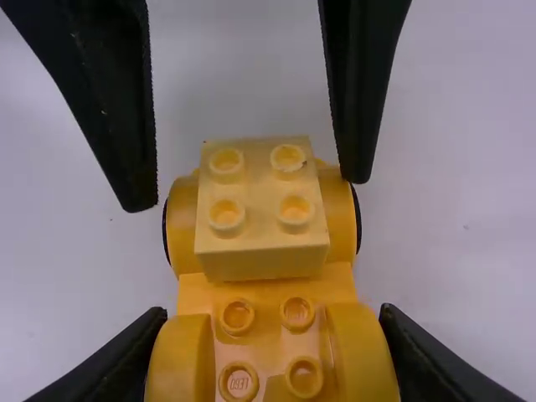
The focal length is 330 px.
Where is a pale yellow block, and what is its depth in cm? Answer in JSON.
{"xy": [261, 196], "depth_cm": 8.5}
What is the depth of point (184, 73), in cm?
18.4
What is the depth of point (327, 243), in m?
0.08
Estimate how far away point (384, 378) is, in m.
0.07
